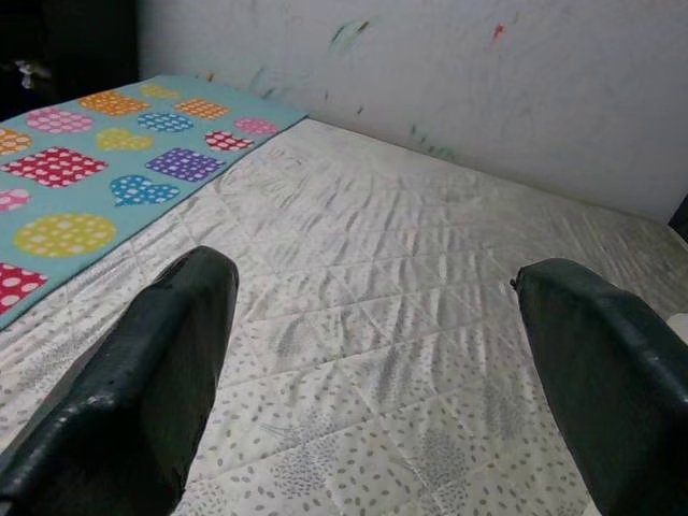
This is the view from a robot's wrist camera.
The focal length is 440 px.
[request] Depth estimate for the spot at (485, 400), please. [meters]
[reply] 0.571 m
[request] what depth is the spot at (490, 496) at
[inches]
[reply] 18.1 in
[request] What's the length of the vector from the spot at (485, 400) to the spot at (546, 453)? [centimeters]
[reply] 8.8 cm
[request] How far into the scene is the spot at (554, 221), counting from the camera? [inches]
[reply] 44.4 in
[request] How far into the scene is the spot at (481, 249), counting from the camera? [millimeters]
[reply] 914 mm
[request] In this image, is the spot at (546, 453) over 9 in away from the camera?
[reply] Yes
